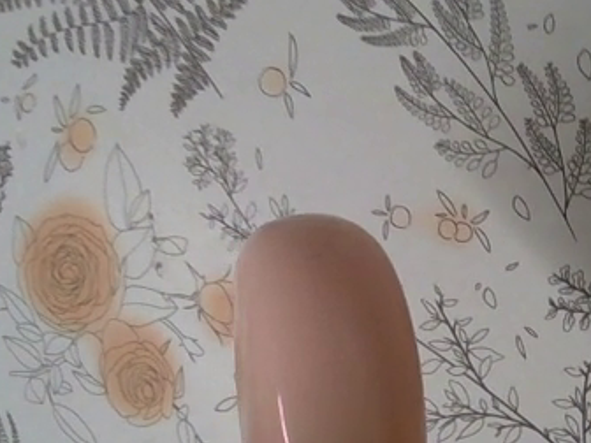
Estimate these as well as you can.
(1) between the point at (577, 413) and the pink case at pixel (328, 373) which is further from camera
Reply in plain English.
Solution: The more distant is the point at (577, 413).
(2) between the point at (414, 368) and the point at (166, 442) which is further from camera
Reply in plain English.
Solution: The more distant is the point at (166, 442).
(3) between the point at (34, 283) and the point at (394, 301) which is further from camera
Reply in plain English.
Solution: The more distant is the point at (34, 283).
(4) between the point at (131, 60) and the point at (590, 181) which is further from camera
Reply in plain English.
Solution: The more distant is the point at (131, 60).
(5) Length of the straight line joining the pink case at pixel (328, 373) and the point at (590, 181)? Round it. Reply in plain English.
Solution: Best guess: 5 inches.
